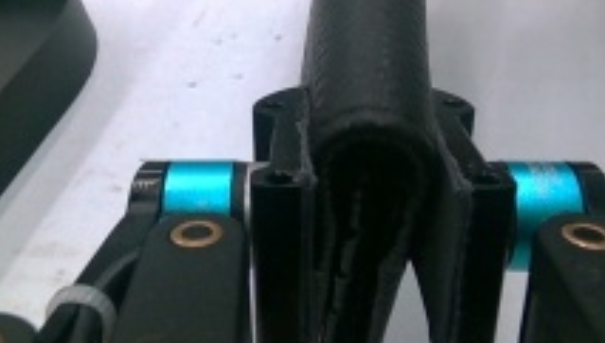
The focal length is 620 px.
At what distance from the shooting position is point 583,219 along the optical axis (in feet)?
0.24

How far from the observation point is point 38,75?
9.22 inches

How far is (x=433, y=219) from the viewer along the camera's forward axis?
3.36 inches

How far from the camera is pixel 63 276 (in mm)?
196

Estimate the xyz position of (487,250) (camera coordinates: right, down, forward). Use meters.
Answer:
(0.023, 0.010, 0.078)

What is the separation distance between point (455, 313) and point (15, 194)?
0.19m

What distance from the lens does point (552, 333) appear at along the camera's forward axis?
0.238 ft

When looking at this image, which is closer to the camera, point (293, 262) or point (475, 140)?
point (293, 262)

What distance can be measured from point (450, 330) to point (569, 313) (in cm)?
2.3

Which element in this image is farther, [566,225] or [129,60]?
[129,60]

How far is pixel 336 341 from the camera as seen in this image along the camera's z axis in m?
0.10

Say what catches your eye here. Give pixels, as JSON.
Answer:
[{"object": "wallet", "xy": [370, 77]}]

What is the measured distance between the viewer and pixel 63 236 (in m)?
0.21

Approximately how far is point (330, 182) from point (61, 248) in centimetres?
14.6

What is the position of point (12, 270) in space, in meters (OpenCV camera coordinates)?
(-0.094, 0.032, 0.201)

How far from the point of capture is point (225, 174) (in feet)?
0.29

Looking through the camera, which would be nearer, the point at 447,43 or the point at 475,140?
the point at 475,140

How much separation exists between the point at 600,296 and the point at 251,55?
0.21m
